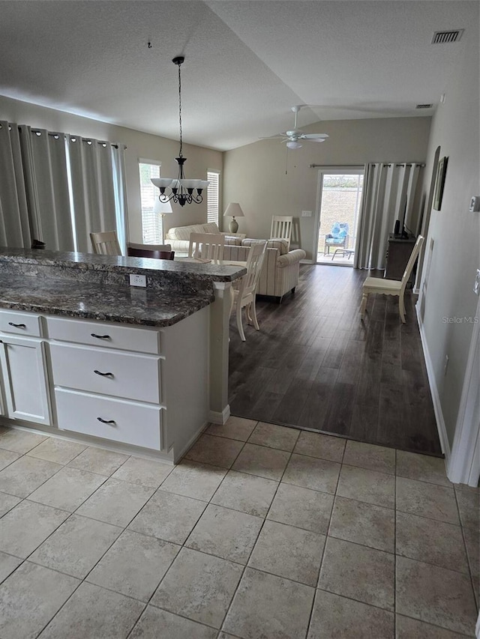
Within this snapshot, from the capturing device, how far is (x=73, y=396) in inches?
93.4

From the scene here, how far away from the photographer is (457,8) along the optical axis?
3264 mm

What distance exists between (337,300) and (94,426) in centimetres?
458

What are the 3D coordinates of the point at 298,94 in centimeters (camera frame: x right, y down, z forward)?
(88, -341, 646)

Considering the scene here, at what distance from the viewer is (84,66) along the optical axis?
4.07 metres

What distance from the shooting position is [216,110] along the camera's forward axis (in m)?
6.53

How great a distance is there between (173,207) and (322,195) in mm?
3335

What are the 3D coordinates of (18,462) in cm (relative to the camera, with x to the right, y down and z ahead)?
(-125, 81, 241)

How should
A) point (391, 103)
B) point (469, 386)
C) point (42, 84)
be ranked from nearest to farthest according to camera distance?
1. point (469, 386)
2. point (42, 84)
3. point (391, 103)

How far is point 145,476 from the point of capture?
2311mm

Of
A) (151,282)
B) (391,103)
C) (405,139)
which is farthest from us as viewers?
(405,139)

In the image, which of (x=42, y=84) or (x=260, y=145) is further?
(x=260, y=145)

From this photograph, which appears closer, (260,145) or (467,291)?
(467,291)

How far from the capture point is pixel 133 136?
6.71 meters

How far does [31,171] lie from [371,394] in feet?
14.0

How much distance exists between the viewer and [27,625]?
150 cm

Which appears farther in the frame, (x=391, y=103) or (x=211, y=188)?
(x=211, y=188)

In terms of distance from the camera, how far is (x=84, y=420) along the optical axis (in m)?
2.40

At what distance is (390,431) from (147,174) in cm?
599

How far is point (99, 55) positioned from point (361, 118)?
6229mm

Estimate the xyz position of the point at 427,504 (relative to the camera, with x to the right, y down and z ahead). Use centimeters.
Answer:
(94, 92, 213)

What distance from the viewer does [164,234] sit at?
25.6ft

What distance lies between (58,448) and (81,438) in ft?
0.45
